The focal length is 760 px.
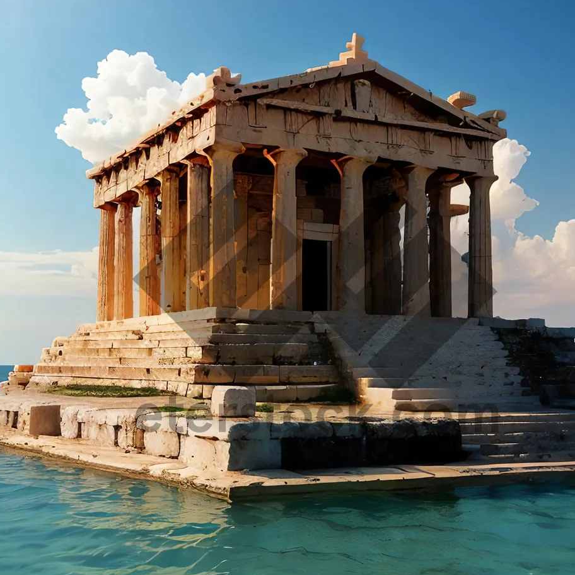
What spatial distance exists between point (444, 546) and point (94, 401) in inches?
359

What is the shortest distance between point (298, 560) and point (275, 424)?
3.24 m

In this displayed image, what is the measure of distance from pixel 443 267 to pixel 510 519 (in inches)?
621

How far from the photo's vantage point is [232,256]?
19.5 meters

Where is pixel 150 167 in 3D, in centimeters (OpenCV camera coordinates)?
(-415, -364, 2323)

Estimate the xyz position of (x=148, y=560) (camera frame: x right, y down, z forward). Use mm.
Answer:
(-1271, 2501, 6990)

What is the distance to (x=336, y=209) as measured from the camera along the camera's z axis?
24.7m

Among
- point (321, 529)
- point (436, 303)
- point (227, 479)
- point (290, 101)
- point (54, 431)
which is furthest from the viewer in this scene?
point (436, 303)

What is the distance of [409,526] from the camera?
802 centimetres

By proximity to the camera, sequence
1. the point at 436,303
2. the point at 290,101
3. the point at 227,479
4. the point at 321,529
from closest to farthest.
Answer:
the point at 321,529 < the point at 227,479 < the point at 290,101 < the point at 436,303

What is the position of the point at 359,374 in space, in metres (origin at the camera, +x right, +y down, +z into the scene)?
(1.44, 1.74, 15.23)

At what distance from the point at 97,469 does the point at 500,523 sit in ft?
19.3

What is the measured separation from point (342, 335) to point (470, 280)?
7.00 m

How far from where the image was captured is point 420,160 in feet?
70.8

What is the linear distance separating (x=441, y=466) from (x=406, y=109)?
44.0 feet

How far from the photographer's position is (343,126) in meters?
20.6

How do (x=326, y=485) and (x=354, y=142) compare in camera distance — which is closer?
(x=326, y=485)

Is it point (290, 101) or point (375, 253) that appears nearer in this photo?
point (290, 101)

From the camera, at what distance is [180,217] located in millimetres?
24212

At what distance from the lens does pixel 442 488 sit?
968 centimetres

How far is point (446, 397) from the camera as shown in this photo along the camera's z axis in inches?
528

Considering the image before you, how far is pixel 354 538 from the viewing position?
24.9 feet

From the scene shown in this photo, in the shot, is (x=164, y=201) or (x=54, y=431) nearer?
(x=54, y=431)
